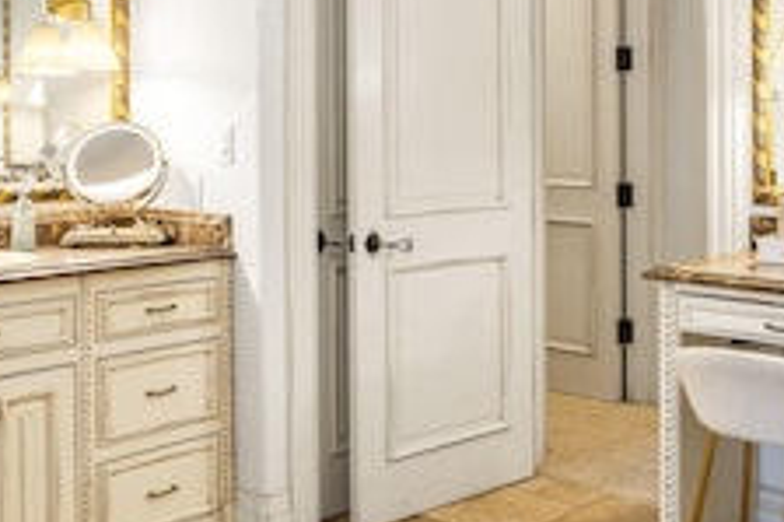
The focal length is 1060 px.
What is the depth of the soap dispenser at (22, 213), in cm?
316.8
